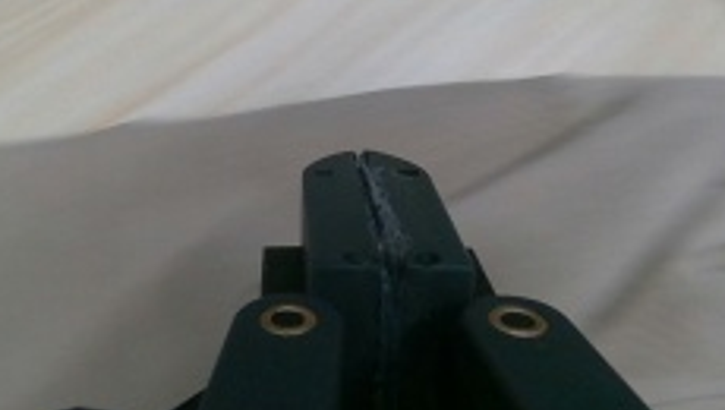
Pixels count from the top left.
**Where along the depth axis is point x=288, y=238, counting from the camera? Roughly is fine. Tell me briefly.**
16 cm from the camera.

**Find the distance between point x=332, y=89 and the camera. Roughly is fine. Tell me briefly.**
It's 18 cm away.

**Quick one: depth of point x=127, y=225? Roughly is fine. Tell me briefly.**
The camera is 16 cm from point x=127, y=225.

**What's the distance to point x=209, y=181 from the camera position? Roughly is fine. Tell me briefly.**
Estimated at 16 cm.

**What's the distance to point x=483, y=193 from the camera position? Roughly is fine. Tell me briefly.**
Its depth is about 17 cm.

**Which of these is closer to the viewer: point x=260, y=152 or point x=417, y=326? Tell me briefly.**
Going with point x=417, y=326.

